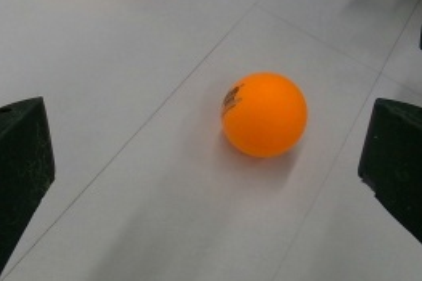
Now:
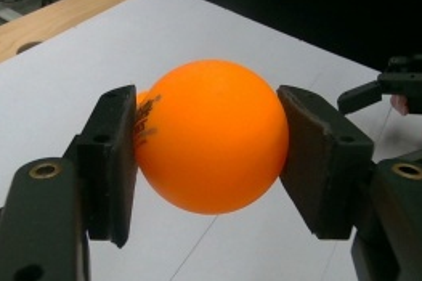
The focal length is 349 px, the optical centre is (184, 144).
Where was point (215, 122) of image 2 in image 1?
moved
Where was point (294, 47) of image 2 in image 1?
out of view
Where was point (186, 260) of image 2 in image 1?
[138, 133]
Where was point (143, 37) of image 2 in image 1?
out of view
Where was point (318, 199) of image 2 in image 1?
on the gripper
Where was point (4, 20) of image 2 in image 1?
out of view
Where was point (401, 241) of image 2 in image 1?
on the gripper
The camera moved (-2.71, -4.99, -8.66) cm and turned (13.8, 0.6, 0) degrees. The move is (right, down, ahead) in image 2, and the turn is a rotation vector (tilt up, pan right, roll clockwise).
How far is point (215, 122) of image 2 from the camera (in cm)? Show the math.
In image 1: it moved, so can't triangulate
Estimated depth ≈ 8.9 cm
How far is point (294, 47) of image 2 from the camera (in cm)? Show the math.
In image 1: out of view, so can't triangulate
Estimated depth ≈ 49.4 cm
